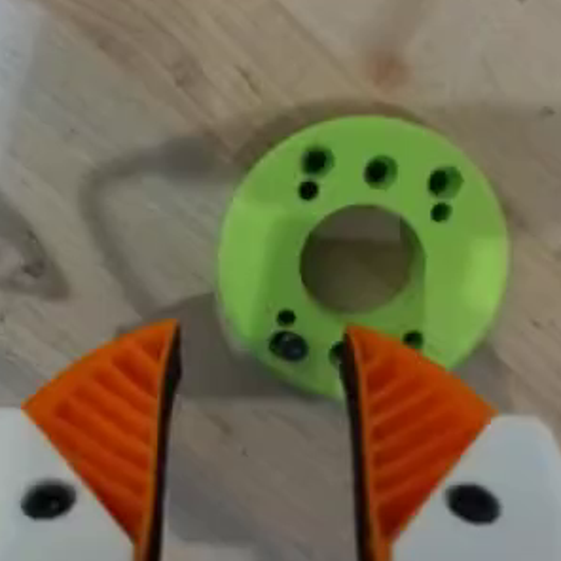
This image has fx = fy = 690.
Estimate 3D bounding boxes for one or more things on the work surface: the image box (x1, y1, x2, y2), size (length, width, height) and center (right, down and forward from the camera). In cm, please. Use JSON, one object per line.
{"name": "green plastic ring", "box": [218, 116, 510, 398], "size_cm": [9.0, 8.3, 1.6], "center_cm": [2.5, -0.9, 22.7]}

